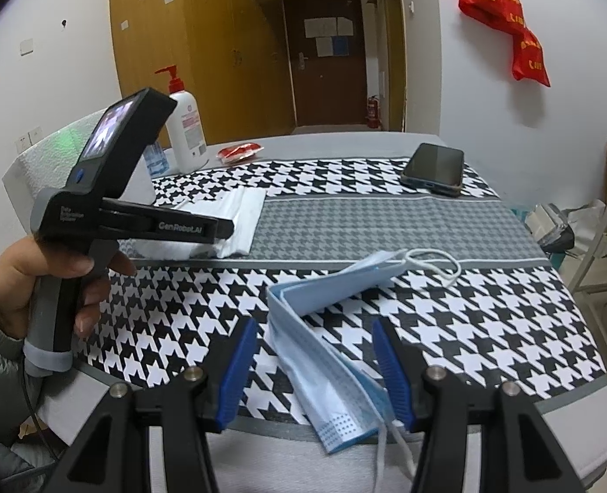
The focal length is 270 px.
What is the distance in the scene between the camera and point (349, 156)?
1.299 ft

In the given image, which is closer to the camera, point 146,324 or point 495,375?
point 495,375

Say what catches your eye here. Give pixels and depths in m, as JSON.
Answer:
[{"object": "folded light blue face mask", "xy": [313, 348], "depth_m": 0.118}, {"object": "cloth", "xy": [248, 208], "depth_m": 0.285}]

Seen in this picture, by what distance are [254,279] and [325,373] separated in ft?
0.356

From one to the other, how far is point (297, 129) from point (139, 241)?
3.666 meters

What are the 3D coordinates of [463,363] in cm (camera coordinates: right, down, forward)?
(9.4, 6.9, 12.7)

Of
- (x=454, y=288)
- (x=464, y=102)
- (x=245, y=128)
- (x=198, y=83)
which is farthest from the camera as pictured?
(x=245, y=128)

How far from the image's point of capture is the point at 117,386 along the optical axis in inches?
2.44

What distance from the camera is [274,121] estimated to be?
8.963ft

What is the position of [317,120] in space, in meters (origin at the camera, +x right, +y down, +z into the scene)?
(0.189, -1.854, 3.634)

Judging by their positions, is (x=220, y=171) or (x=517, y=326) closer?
(x=517, y=326)

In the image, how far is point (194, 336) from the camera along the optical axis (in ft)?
0.549

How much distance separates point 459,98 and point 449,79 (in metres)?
0.105

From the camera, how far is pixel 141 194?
331mm

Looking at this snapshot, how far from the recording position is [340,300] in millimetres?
180

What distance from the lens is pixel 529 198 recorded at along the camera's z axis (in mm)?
1166

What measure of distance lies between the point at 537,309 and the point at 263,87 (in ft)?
9.081

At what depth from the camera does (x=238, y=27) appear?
1.584 m
